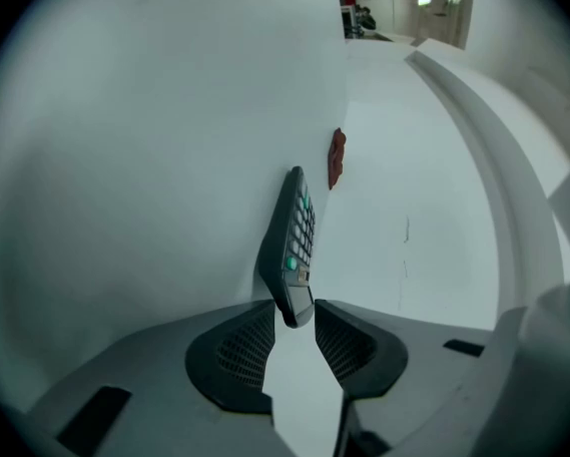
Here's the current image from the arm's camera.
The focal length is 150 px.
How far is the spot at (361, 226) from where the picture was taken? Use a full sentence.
The spot at (361, 226) has a depth from the camera of 33.9 centimetres.

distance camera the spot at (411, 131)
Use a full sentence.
The spot at (411, 131) lies at roughly 38.8 centimetres from the camera.

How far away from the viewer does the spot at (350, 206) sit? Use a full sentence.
The distance between the lens and the spot at (350, 206) is 36.5 centimetres.

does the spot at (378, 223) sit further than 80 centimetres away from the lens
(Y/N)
N

